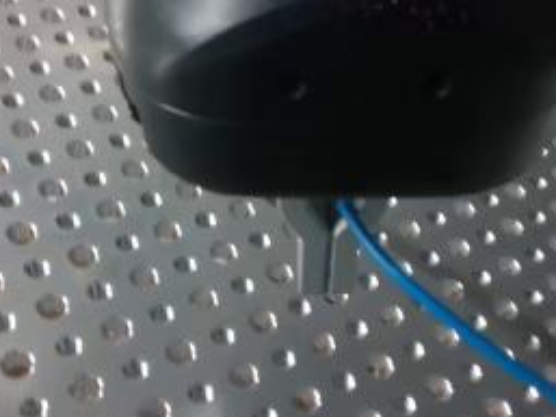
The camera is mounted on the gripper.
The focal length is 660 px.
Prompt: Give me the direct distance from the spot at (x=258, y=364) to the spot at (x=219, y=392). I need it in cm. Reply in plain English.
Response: The distance is about 1.5 centimetres.

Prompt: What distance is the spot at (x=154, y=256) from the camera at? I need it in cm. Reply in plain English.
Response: Its depth is about 21.2 centimetres.

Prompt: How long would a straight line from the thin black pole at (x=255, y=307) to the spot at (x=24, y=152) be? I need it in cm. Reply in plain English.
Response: I don't see a thin black pole.

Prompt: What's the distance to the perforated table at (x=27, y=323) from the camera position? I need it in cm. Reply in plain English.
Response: About 18.8 centimetres from the camera.

